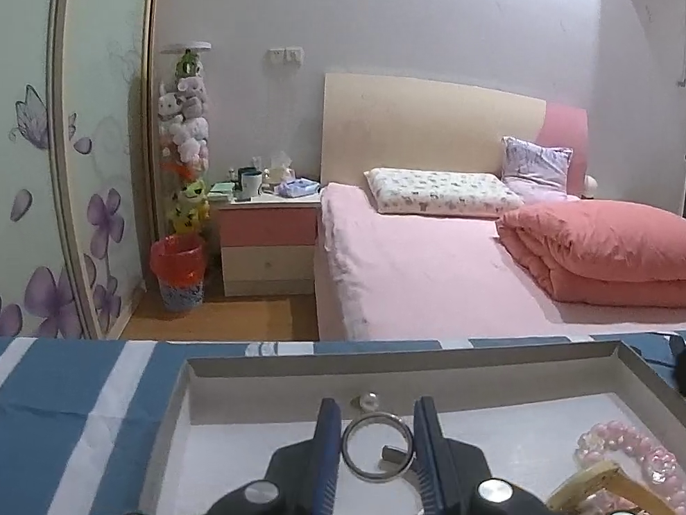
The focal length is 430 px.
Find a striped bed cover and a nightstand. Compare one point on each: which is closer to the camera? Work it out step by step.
Striped bed cover: at (38, 477), depth ≈ 17.4 cm
Nightstand: at (266, 235), depth ≈ 178.1 cm
Compare the depths: 17.4 < 178.1
Answer: striped bed cover
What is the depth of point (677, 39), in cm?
190.1
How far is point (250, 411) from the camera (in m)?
0.247
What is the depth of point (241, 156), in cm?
191.3
